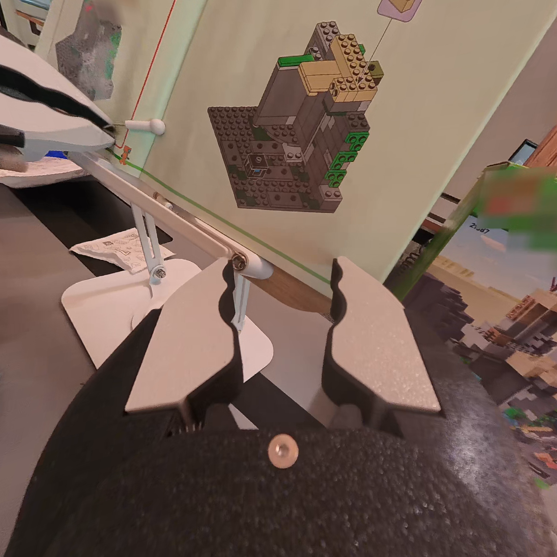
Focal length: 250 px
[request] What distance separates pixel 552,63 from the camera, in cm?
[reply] 297
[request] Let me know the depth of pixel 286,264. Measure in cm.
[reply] 15
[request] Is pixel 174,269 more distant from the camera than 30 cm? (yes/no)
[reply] Yes
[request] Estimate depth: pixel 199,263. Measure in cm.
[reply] 41
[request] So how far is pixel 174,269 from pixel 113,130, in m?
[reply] 0.21
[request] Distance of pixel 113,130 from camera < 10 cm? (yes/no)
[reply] No
